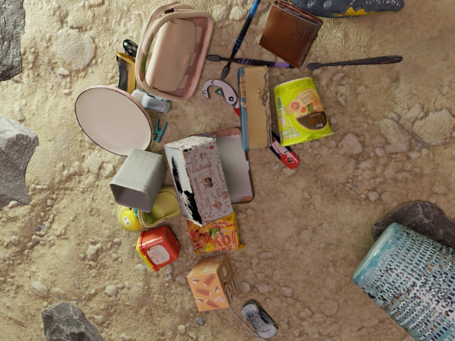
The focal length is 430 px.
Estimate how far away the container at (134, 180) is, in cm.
99.7
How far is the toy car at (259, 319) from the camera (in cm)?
106.4
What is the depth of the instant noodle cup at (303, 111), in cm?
87.7
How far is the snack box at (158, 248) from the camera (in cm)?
105.8
